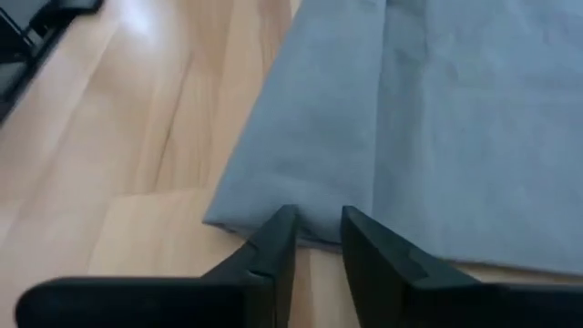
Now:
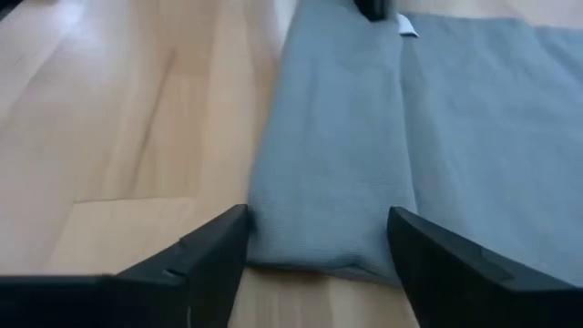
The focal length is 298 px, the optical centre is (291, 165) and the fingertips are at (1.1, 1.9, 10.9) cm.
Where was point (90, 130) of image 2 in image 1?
[125, 132]
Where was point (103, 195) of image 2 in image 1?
[134, 189]
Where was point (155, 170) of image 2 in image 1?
[173, 166]
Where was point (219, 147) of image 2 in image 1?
[225, 141]
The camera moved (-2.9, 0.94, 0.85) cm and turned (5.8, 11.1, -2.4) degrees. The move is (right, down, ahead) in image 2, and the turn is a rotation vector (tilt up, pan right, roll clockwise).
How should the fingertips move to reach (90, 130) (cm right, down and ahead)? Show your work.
In image 1: (125, 132)
Lens distortion: small
Without the rotation = (125, 132) rotated by (-5.8, -11.1, 2.4) degrees = (42, 151)
Disparity in x = 42 - 90 = -48 px
Pixels from centre = 42 - 291 = -249 px
Depth = (focal length * move right - pixels from centre * move ahead) / disparity = (298 * (-2.9) - (-249) * 0.85) / (-48) = (-864.2 - (-211.65)) / (-48) = -652.55 / (-48) = 13.6 cm
Right of the camera = (x - centre x) * depth / focal length = (90 - 291) * 13.6 / 298 = -9.2 cm
Down from the camera = (y - centre y) * depth / focal length = (130 - 165) * 13.6 / 298 = -1.6 cm
Offset = (right, down, depth) - fingertips = (-9.2, -1.6, 13.6) - (1.1, 1.9, 10.9) = (-10.3, -3.5, 2.7) cm
If I closed now, would that point be between the fingertips? no
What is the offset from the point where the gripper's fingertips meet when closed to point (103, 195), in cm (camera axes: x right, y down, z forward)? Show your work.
In image 1: (134, 189)
Lens distortion: small
Without the rotation = (134, 189) rotated by (-5.8, -11.1, 2.4) degrees = (46, 216)
Disparity in x = 46 - 103 = -57 px
Pixels from centre = 46 - 291 = -245 px
Depth = (focal length * move right - pixels from centre * move ahead) / disparity = (298 * (-2.9) - (-245) * 0.85) / (-57) = (-864.2 - (-208.25)) / (-57) = -655.95 / (-57) = 11.5 cm
Right of the camera ~ -7.4 cm
Down from the camera ~ 1.2 cm
Offset = (right, down, depth) - fingertips = (-7.4, 1.2, 11.5) - (1.1, 1.9, 10.9) = (-8.5, -0.7, 0.6) cm
If I closed now, would that point be between the fingertips? no
